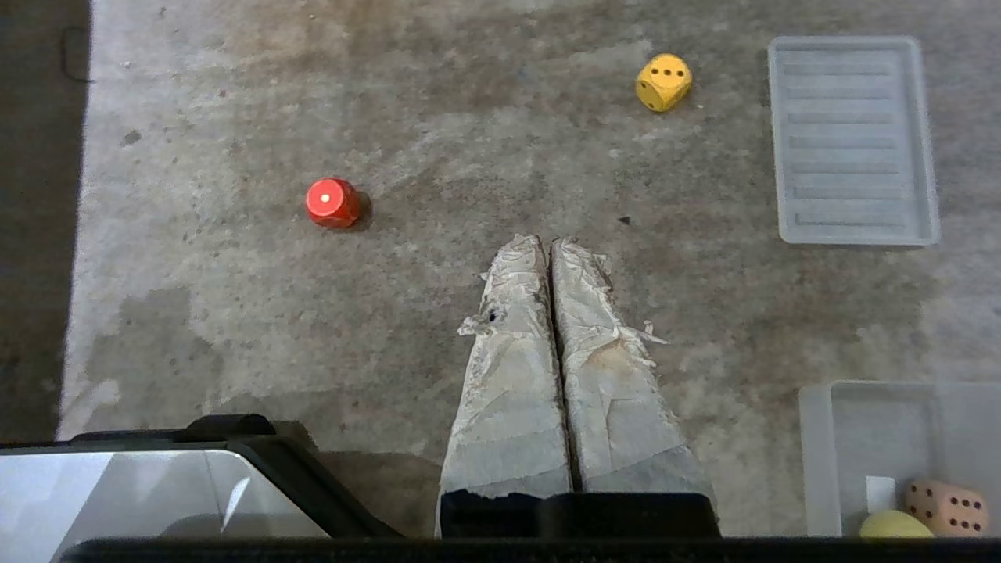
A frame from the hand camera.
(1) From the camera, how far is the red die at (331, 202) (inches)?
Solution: 24.1 in.
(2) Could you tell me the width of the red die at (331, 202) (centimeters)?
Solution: 6.5 cm.
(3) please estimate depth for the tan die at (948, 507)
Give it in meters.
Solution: 0.520 m.
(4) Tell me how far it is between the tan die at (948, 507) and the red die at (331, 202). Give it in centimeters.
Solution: 74.9 cm.
